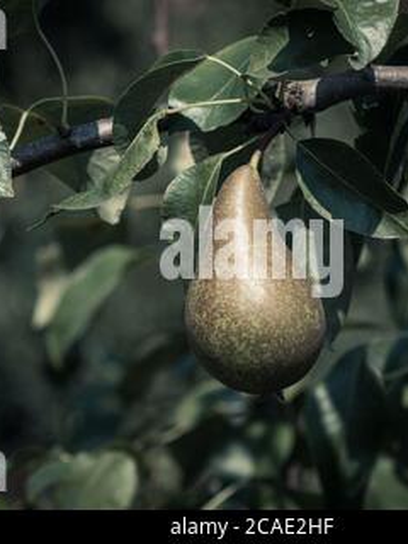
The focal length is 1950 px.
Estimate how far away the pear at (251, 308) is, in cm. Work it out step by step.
Opposite edges: (218, 190), (298, 381)
Real size ~ 9.1 cm
Apparent size = sqrt((298 - 218)**2 + (381 - 190)**2) = 207 px
Distance = focal length * real size / apparent size = 1950 * 9.1 / 207 = 85.7 cm
